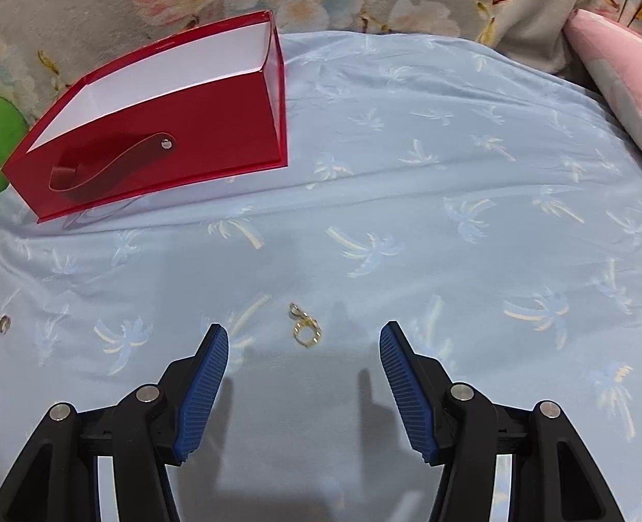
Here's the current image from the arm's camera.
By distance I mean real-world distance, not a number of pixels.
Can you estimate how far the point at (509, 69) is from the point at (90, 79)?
Straight line: 66.8 cm.
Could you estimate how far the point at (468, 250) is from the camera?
It's roughly 19.6 cm from the lens.
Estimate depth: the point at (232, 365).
About 16.1 cm from the camera.
